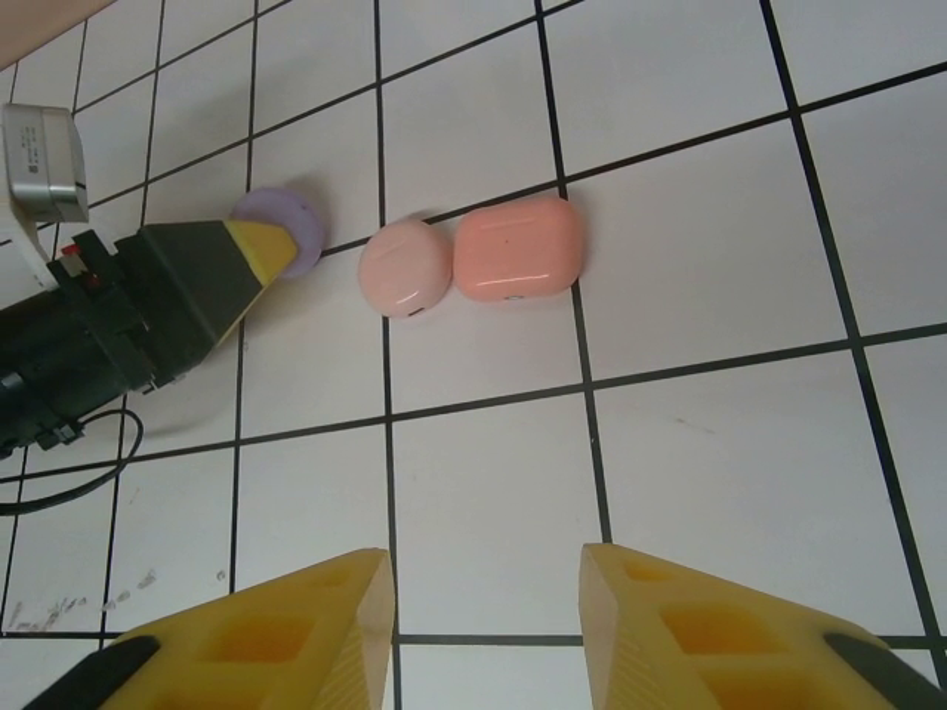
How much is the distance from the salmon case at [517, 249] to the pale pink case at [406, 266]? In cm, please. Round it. I get 6 centimetres.
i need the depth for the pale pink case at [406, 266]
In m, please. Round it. 0.28 metres from the camera.
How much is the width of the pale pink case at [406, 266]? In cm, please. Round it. About 5 centimetres across.
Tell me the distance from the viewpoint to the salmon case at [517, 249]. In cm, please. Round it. Its depth is about 26 centimetres.
